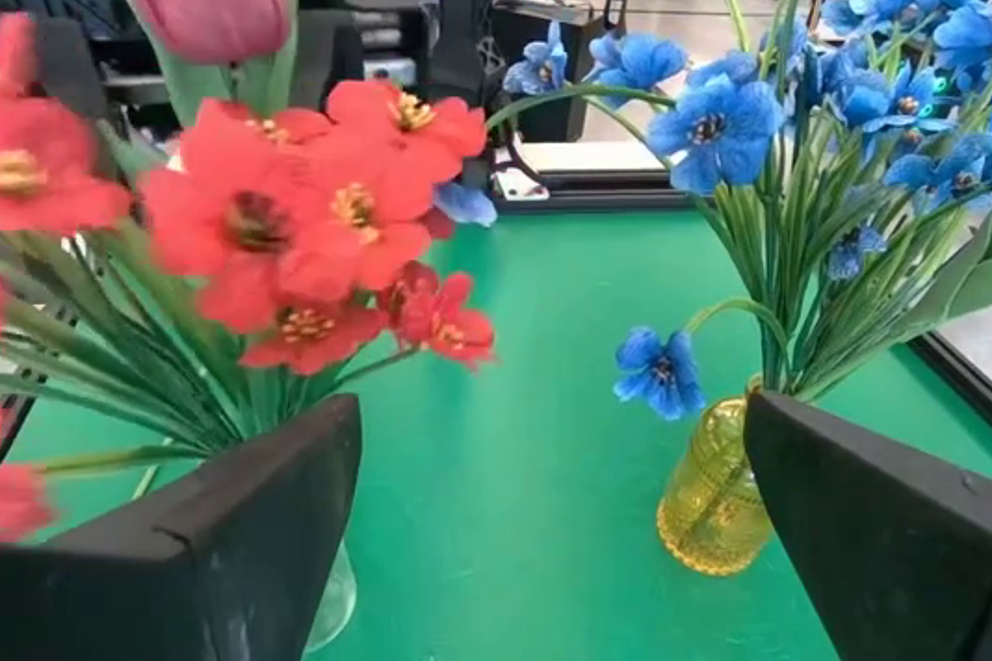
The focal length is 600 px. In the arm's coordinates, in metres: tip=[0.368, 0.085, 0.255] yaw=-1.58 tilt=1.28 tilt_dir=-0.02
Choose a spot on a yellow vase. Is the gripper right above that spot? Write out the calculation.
Yellow vase: at (714, 485)
Spot straight below the gripper: below the image
Error right in the image: about 0.114 m
Error up in the image: about 0.126 m
Image right, in the arm's axes = (cos(yaw), sin(yaw)) = (cos(-1.58), sin(-1.58)) = (-0.009, -1.000)
Image up, in the arm's axes = (-sin(yaw), cos(yaw)) = (1.000, -0.009)
Move = error right * image right + error up * image up = 0.114 * (-0.009, -1.000) + 0.126 * (1.000, -0.009) = (0.125, -0.115) m
New position = tip + move = (0.368, 0.085) + (0.125, -0.115) = (0.493, -0.030) m
Length of the move = sqrt(0.125^2 + (-0.115)^2) = 0.170 m
Lined up (within 0.02 m)? 0.170 >= 0.02, so no
